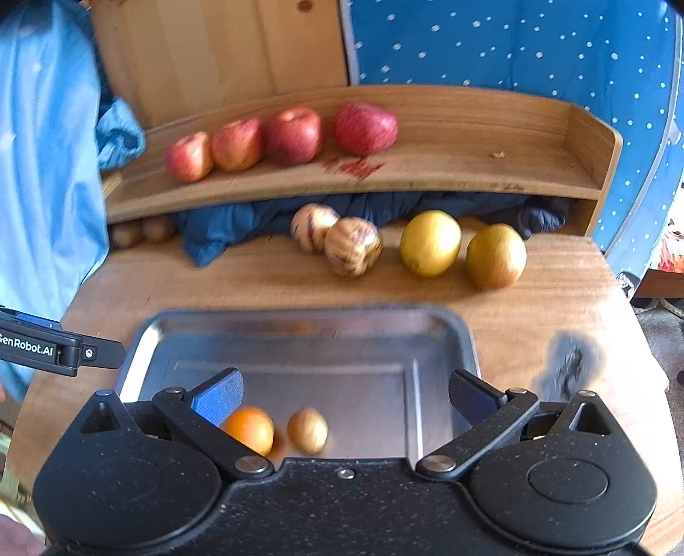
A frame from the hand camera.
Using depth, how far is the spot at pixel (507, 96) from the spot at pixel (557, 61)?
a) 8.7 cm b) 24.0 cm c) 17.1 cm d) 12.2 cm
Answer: a
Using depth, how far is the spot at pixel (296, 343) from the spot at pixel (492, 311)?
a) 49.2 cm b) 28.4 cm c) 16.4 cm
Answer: c
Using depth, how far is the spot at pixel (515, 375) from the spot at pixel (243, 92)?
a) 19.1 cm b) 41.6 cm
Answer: b
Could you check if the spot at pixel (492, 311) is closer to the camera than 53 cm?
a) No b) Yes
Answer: b
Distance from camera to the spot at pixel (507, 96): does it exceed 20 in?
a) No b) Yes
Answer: a
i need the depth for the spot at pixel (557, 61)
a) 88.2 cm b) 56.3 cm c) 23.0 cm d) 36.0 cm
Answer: c
